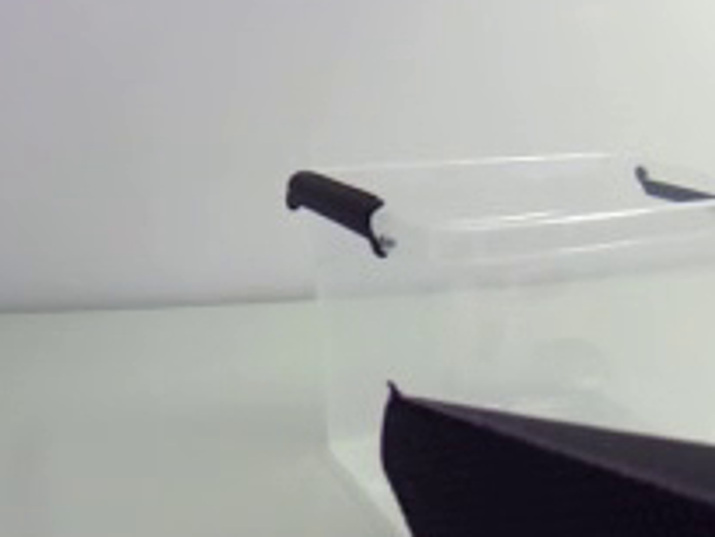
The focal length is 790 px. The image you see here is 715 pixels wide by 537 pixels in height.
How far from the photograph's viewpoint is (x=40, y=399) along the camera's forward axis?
558 mm

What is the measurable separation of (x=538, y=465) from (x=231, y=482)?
414 millimetres

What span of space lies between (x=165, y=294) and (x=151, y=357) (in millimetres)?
149

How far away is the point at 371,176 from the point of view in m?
0.506

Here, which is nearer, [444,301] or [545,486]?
[545,486]

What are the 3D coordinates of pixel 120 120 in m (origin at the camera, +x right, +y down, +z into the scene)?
(-0.228, -0.145, 0.733)

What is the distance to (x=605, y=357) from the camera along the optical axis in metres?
0.410

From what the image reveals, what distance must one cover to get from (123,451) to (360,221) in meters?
0.244

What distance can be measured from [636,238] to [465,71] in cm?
48.7

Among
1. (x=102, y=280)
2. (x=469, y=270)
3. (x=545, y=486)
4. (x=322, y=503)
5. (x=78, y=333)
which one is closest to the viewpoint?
(x=545, y=486)

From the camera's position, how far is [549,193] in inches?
22.37

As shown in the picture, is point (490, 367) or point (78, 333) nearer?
point (490, 367)

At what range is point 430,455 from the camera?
9.9 centimetres

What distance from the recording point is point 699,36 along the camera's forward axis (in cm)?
90.3

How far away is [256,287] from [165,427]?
30.2 cm

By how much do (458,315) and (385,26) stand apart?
0.507m

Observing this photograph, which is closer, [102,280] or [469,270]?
[469,270]

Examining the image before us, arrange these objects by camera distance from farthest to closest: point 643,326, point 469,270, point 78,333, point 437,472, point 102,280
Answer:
point 102,280, point 78,333, point 643,326, point 469,270, point 437,472

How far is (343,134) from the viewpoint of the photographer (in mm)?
801

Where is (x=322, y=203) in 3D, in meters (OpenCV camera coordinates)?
(-0.017, -0.033, 0.401)

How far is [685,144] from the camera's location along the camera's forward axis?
93.3 cm

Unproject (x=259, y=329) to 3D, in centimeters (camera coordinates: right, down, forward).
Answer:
(-9.0, 5.7, 73.1)

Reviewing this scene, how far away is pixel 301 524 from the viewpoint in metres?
0.428
